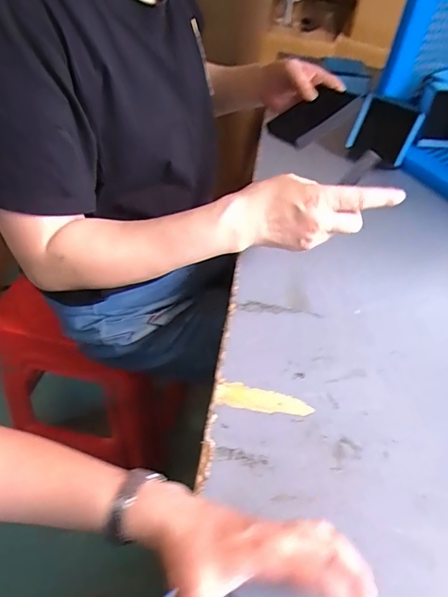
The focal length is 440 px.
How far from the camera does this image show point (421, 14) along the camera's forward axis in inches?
29.63

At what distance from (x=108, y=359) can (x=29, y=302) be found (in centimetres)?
19.5

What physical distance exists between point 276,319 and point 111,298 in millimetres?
237

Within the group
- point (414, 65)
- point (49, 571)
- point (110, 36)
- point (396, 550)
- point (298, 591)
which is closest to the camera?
point (298, 591)

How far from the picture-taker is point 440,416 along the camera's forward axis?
1.510 feet

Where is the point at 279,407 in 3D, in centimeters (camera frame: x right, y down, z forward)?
(5.8, 11.4, 44.7)

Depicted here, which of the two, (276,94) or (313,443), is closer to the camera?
(313,443)

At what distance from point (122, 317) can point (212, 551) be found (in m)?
0.421

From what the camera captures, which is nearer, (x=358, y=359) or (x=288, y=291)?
(x=358, y=359)

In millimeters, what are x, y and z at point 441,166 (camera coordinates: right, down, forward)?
(394, -234, 810)

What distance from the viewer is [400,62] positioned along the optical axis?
2.612ft

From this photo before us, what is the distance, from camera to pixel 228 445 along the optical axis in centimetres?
41.1

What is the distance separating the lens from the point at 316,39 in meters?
2.041

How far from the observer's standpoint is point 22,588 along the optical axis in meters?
0.548

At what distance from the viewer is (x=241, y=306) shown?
0.543m

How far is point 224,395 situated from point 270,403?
0.048 metres

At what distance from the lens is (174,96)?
2.263 feet

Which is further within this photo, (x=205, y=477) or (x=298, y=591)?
(x=205, y=477)

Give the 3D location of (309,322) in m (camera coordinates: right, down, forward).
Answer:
(0.105, 0.031, 0.535)

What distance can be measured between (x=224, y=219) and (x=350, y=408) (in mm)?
233

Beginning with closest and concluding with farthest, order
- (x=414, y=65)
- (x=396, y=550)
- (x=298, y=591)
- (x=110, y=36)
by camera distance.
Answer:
(x=298, y=591)
(x=396, y=550)
(x=110, y=36)
(x=414, y=65)

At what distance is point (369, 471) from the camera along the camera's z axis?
406 mm
